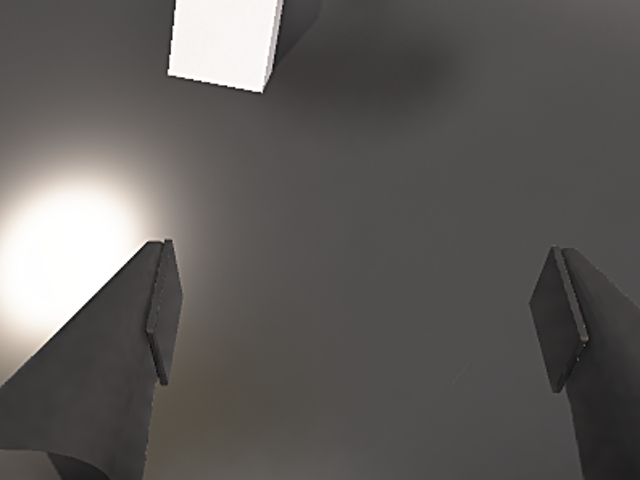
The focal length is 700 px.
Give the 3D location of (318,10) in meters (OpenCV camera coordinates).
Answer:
(0.000, -0.078, 0.233)

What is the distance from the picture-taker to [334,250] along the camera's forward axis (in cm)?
27.2

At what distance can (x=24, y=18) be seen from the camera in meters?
0.24

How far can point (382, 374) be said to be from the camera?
11.68 inches

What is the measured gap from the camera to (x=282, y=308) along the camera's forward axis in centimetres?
28.4

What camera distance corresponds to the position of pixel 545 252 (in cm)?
26.9

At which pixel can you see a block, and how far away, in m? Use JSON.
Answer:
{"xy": [226, 29], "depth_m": 0.207}

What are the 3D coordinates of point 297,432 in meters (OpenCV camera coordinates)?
(-0.010, 0.084, 0.311)

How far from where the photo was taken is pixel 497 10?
231 millimetres

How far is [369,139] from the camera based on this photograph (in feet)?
0.83

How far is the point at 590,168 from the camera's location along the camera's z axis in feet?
0.83
